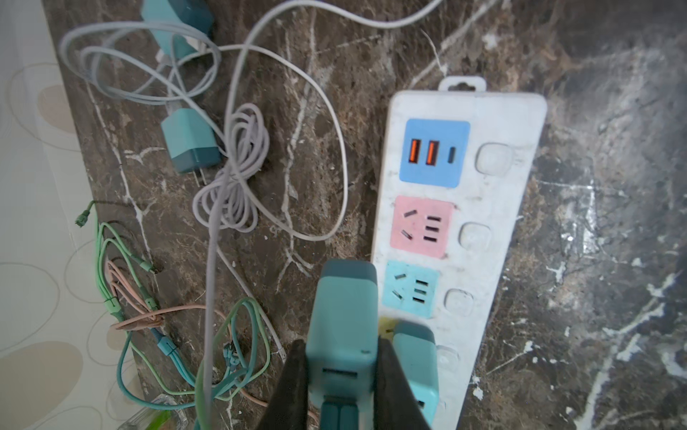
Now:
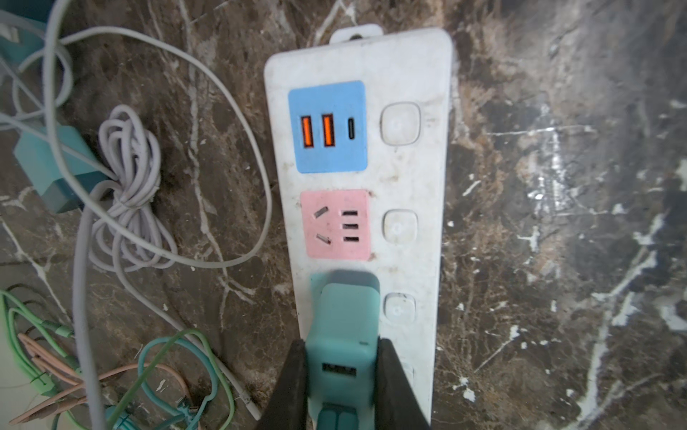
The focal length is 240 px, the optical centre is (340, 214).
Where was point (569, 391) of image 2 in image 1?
[568, 409]
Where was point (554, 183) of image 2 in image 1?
[585, 230]
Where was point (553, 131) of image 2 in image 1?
[591, 189]
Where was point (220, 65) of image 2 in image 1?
[331, 87]
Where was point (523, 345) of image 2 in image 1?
[534, 359]
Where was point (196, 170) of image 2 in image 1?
[290, 161]
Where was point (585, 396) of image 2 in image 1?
[582, 416]
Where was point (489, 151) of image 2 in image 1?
[535, 194]
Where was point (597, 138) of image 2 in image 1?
[627, 202]
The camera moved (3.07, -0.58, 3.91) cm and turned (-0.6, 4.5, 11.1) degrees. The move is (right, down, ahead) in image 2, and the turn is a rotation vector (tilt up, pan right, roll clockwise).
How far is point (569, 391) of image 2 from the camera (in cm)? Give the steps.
Same point in image 1: (568, 409)
Lens distortion: small, but non-square pixels can throw off triangulation
Estimated depth ≈ 14.9 cm
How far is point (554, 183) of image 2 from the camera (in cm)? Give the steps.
Same point in image 1: (585, 230)
Lens distortion: small
Without the rotation = (585, 230) rotated by (0.6, -4.5, -11.1) degrees = (548, 184)
Disparity in x = 548 − 554 = -6 px, too small to triangulate
Estimated depth ≈ 11.8 cm
